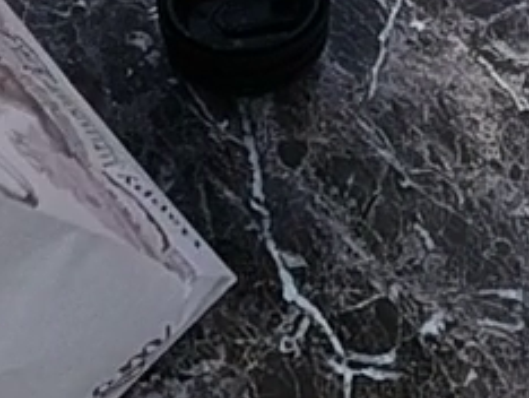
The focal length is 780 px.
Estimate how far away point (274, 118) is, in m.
0.403
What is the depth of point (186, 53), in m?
0.368
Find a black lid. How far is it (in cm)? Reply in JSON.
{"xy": [245, 1], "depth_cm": 39.6}
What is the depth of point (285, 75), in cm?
38.1
